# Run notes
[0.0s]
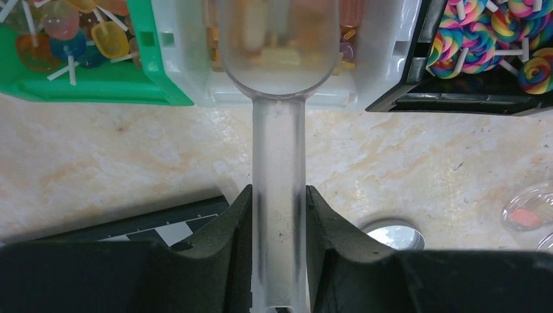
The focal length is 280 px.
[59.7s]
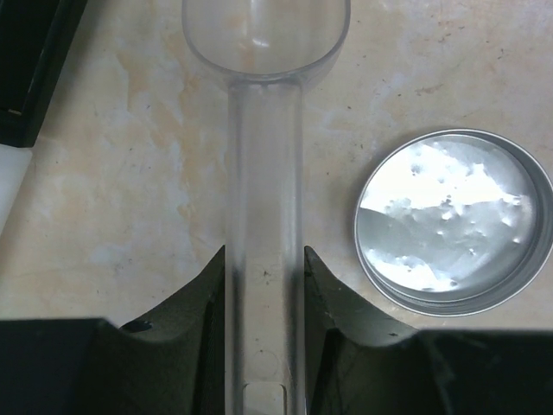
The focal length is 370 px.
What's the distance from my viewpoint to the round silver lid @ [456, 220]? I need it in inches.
6.9 inches
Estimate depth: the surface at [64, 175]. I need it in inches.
7.7 inches
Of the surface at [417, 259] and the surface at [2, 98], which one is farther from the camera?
the surface at [417, 259]
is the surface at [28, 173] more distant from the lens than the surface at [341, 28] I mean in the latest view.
yes
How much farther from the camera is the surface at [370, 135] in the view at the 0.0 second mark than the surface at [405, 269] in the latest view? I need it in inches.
2.8 inches
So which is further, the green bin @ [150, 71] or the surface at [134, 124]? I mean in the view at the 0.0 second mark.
the surface at [134, 124]
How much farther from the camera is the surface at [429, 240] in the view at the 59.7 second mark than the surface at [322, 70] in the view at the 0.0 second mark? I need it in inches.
2.9 inches
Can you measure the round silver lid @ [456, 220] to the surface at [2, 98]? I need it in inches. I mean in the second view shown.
8.0 inches
